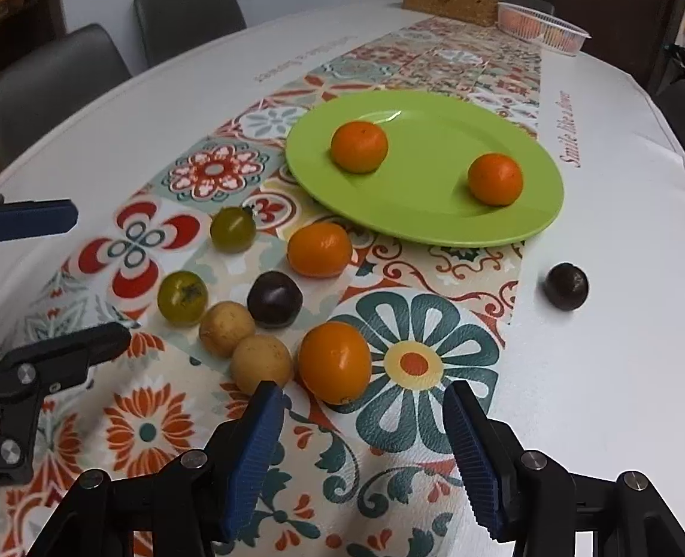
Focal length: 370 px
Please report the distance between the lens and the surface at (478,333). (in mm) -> About 187 mm
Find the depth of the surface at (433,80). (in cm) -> About 42.1 cm
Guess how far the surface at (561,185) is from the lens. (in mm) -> About 244 mm
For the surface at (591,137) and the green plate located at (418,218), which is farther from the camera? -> The surface at (591,137)
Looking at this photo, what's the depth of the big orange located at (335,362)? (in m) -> About 0.149 m
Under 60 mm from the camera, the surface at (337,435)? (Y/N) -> N
